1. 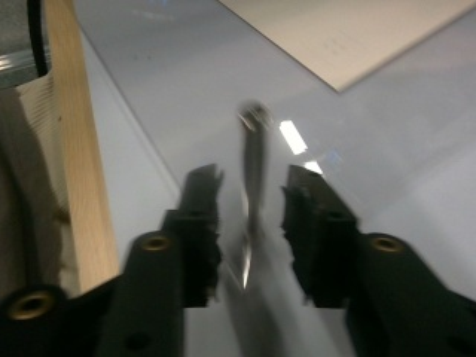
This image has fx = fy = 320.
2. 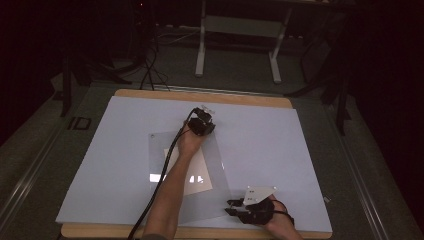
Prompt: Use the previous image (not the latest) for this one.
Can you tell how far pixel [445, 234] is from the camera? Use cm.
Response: 15.1 cm

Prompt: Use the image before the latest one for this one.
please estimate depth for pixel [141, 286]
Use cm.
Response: 6.1 cm

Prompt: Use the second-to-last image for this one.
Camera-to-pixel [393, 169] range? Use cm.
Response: 16.7 cm

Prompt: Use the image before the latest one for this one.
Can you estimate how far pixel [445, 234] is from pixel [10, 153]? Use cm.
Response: 29.7 cm

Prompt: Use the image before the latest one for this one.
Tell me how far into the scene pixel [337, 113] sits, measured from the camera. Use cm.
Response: 18.4 cm

